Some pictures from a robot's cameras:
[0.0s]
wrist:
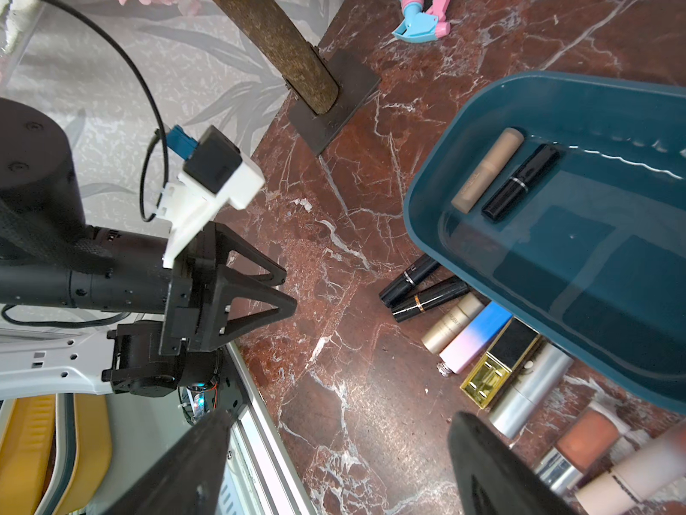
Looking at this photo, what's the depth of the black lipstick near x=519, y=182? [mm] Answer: roughly 270 mm
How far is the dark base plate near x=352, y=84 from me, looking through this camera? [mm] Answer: roughly 468 mm
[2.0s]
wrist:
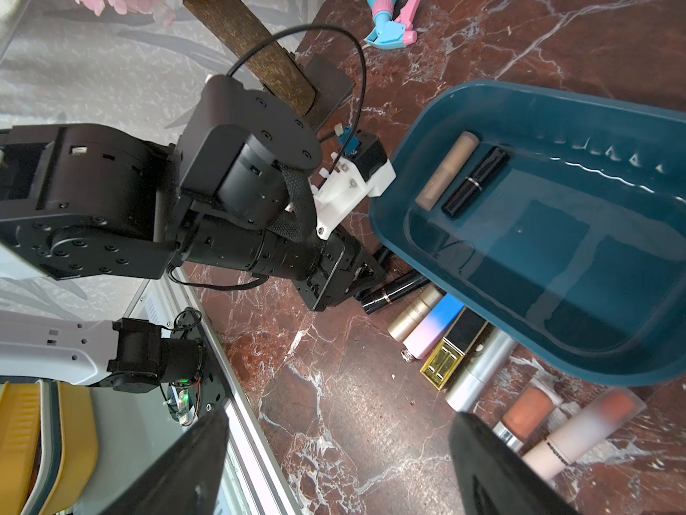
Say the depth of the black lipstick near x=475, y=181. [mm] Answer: roughly 291 mm
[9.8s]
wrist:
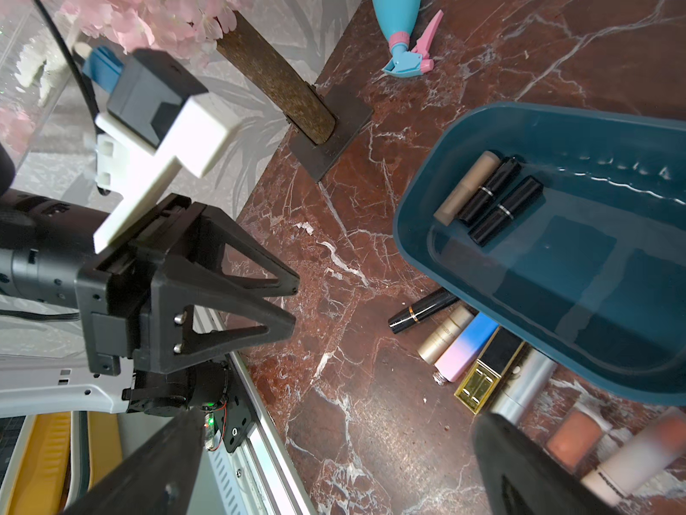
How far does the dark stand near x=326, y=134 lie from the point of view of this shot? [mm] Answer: roughly 511 mm
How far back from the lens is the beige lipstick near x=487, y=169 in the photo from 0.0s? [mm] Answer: roughly 290 mm
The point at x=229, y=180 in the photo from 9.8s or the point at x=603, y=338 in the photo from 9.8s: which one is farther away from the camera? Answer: the point at x=229, y=180 in the photo from 9.8s
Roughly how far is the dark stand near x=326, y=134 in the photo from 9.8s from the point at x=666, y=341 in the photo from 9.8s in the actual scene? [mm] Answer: roughly 473 mm
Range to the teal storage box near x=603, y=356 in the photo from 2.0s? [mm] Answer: roughly 220 mm
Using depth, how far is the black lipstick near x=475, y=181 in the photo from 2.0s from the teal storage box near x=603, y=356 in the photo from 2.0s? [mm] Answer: roughly 168 mm
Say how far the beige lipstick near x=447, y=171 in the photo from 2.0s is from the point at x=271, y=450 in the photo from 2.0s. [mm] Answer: roughly 377 mm
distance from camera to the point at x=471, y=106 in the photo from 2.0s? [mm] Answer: roughly 289 mm
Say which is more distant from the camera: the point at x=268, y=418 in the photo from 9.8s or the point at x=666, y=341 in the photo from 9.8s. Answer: the point at x=268, y=418 in the photo from 9.8s
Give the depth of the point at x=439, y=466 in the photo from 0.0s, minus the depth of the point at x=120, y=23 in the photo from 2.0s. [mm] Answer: -202 mm
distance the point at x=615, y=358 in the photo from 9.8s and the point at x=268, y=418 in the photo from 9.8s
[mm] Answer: roughly 395 mm
